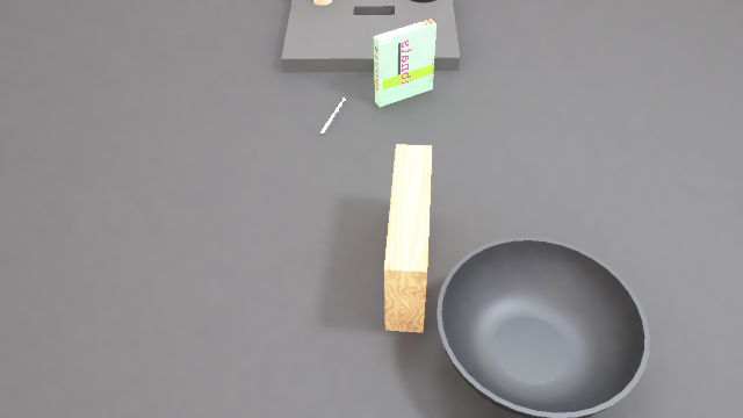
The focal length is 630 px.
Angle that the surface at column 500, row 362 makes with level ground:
1°
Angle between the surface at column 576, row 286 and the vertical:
36°
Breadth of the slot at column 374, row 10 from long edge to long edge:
1.8 centimetres
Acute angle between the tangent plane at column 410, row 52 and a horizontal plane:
90°
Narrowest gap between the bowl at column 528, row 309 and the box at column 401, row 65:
21.3 centimetres
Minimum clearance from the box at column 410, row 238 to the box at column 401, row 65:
13.0 centimetres
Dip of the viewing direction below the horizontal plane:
48°
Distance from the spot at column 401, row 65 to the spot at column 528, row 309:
25.5 centimetres
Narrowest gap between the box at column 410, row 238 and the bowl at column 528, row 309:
0.8 centimetres
